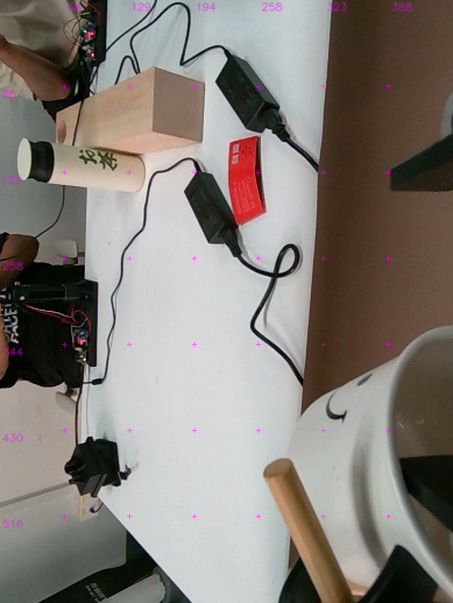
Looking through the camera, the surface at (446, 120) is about 40.1 cm away.
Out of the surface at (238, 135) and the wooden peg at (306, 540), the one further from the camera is the surface at (238, 135).
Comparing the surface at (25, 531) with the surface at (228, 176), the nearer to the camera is the surface at (228, 176).
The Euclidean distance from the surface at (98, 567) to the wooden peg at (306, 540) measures 256.6 cm.
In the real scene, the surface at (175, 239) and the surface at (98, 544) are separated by 205.1 cm, point to point.
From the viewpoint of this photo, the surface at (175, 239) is 78.4 cm away.
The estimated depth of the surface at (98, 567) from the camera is 227.2 cm.
